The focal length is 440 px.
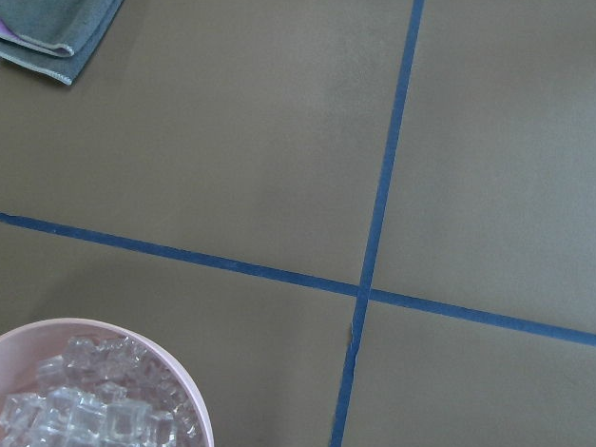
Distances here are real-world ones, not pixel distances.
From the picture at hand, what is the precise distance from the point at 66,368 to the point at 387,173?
1.036 feet

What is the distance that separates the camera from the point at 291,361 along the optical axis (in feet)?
1.26

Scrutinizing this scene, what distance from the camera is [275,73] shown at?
425mm

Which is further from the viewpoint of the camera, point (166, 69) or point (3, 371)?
point (166, 69)

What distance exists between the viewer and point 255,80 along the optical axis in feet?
1.39

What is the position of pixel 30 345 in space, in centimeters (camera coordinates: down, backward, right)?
(9.1, -32.5, -19.8)

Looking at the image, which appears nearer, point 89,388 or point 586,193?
point 89,388

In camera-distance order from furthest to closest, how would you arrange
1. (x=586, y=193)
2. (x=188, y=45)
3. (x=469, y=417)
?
(x=188, y=45), (x=586, y=193), (x=469, y=417)

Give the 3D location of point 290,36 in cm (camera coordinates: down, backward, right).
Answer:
(-18.3, -43.1, -0.7)

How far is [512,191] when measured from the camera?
400mm

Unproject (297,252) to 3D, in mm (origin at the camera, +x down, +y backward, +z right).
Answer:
(26, -398, -1)

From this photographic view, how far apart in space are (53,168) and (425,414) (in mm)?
405

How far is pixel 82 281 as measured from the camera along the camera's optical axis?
0.40 metres

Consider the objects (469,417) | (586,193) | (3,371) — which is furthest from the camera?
(586,193)

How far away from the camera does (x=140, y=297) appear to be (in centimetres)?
39.6

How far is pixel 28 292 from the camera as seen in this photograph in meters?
0.40

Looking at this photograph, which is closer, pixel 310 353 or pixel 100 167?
pixel 310 353

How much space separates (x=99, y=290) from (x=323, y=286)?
203 mm

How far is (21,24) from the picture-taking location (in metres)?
0.43

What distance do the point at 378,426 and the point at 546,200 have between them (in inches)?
9.84

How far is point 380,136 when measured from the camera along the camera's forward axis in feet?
1.35

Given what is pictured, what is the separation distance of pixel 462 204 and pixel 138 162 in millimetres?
304

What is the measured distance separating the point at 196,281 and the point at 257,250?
0.06 metres
